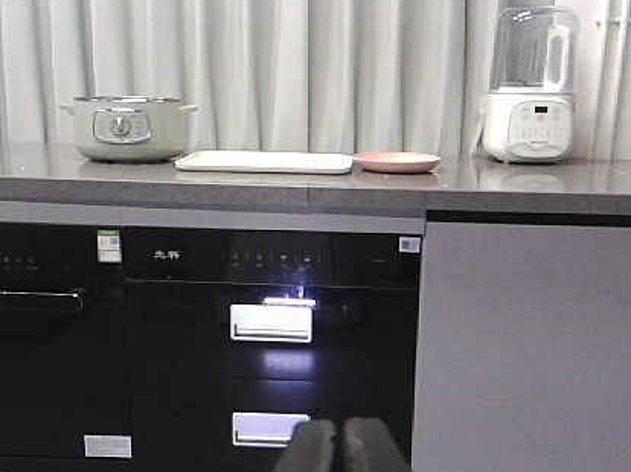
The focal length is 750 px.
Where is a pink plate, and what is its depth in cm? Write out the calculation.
Location: (383, 162)
Edges: (355, 162), (439, 162)
Apparent size = 439 − 355 = 84 px
Actual size ≈ 18.2 cm
Distance = focal length × actual size / apparent size = 750 × 18.2 / 84 = 162.5 cm
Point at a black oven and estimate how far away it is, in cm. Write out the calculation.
Location: (261, 332)
Edges: (131, 367), (413, 374)
Apparent size = √((413 − 131)² + (374 − 367)²) = 282 px
Actual size ≈ 58.4 cm
Distance = focal length × actual size / apparent size = 750 × 58.4 / 282 = 155.3 cm
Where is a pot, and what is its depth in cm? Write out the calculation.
Location: (133, 128)
Edges: (75, 129), (185, 129)
Apparent size = 185 − 75 = 110 px
Actual size ≈ 23.6 cm
Distance = focal length × actual size / apparent size = 750 × 23.6 / 110 = 160.9 cm
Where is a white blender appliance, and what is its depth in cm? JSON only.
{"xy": [529, 113], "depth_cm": 179.3}
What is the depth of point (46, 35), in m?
2.036
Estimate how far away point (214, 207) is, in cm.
146.5
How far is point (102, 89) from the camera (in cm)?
203.6
